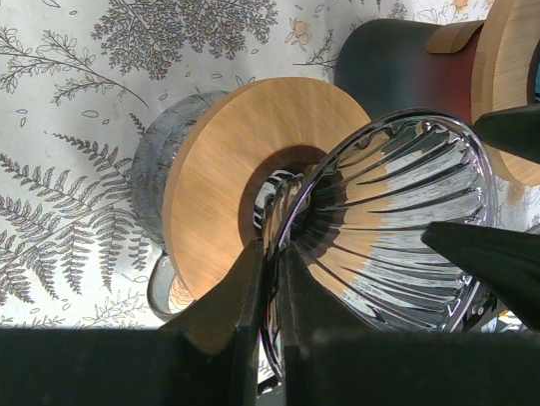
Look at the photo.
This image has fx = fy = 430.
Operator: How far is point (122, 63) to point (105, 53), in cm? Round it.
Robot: 1 cm
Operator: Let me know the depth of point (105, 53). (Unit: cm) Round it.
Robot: It's roughly 24 cm from the lens.
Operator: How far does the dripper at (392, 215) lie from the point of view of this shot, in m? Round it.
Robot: The dripper at (392, 215) sits about 0.19 m away.
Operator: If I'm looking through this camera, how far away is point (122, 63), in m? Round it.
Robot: The camera is 0.25 m from point (122, 63).
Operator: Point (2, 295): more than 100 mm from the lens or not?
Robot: Yes.
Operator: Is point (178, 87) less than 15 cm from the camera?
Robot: No.
